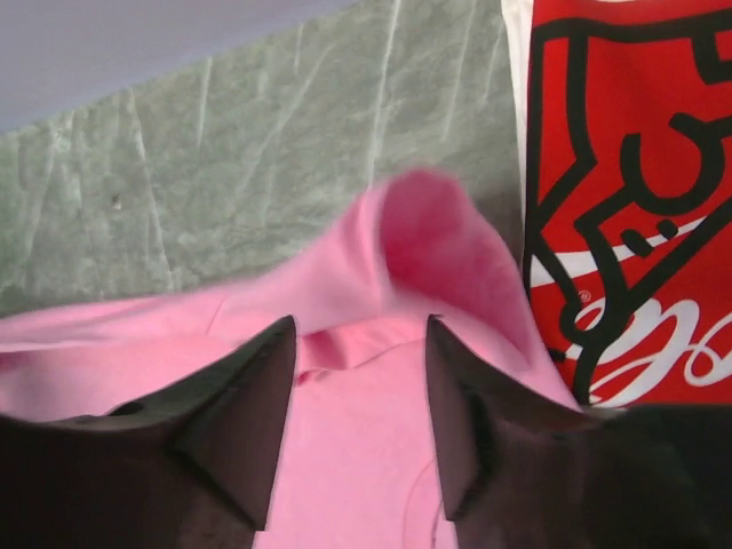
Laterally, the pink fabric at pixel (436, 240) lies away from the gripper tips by 3.5 centimetres to the right.
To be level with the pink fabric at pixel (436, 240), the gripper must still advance 7.5 centimetres.
